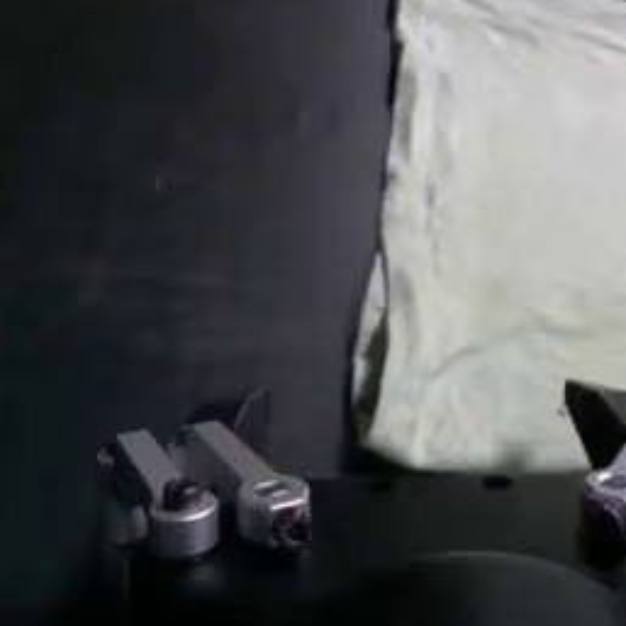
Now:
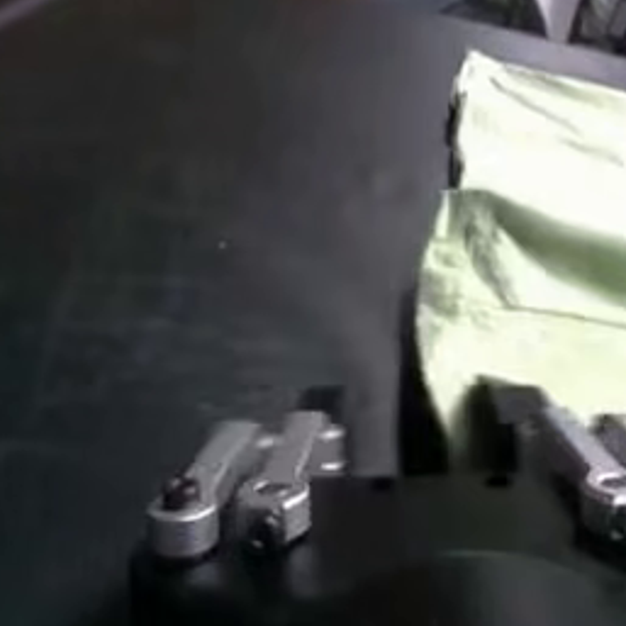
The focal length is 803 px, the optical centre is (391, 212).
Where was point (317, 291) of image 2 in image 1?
[249, 223]
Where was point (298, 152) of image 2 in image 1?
[228, 86]
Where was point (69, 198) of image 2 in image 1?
[9, 144]
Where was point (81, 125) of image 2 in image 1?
[14, 68]
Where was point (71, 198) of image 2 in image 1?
[12, 144]
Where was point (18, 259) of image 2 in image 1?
out of view
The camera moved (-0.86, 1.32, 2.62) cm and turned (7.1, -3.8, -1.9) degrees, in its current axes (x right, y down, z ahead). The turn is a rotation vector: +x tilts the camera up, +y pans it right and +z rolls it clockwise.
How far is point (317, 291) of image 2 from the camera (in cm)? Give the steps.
Match in image 1: (249, 223)
Lens distortion: small
Corrected for the turn = (249, 223) rotated by (-7.1, 3.8, 1.9) degrees = (300, 319)
Shift in y = 319 - 291 = 28 px
Pixels from centre = 319 - 212 = 107 px
Depth = (focal length * move down - pixels from centre * move ahead) / shift = (803 * 1.32 - 107 * 2.62) / 28 = (1059.96 - 280.34) / 28 = 779.62 / 28 = 27.8 cm
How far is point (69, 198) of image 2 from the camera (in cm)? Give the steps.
Match in image 1: (9, 144)
Lens distortion: small
Corrected for the turn = (9, 144) rotated by (-7.1, 3.8, 1.9) degrees = (74, 233)
Shift in y = 233 - 198 = 35 px
Pixels from centre = 233 - 212 = 21 px
Depth = (focal length * move down - pixels from centre * move ahead) / shift = (803 * 1.32 - 21 * 2.62) / 35 = (1059.96 - 55.02) / 35 = 1004.94 / 35 = 28.7 cm
